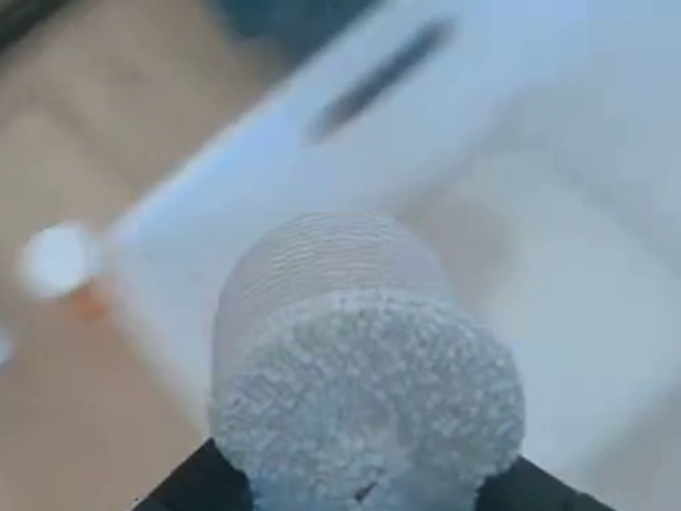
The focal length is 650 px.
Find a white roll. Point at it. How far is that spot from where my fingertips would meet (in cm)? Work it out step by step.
Where the fingertips would meet: pixel (328, 459), depth ~ 10.9 cm
White roll: pixel (365, 417), depth ~ 8.3 cm
Forward = object depth - fingertip depth = 8.3 - 10.9 = -2.6 cm
Right of the fingertips ~ 0.2 cm
Down from the fingertips ~ -1.0 cm
Straight-line distance = sqrt(forward**2 + right**2 + down**2) = sqrt((-2.6)**2 + 0.2**2 + (-1.0)**2) = 2.8 cm
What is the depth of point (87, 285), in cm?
41.1
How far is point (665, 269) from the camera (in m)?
0.420
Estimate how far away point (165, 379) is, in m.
0.437
